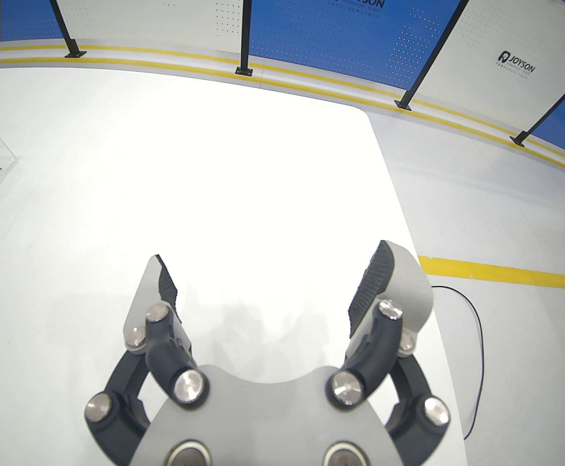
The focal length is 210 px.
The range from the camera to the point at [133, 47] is 1444 mm.
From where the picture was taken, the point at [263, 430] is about 50 mm away.
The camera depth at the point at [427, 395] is 65 mm.
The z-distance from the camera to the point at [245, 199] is 256 mm.
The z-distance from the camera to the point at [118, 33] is 1344 mm.
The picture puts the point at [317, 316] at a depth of 192 mm.
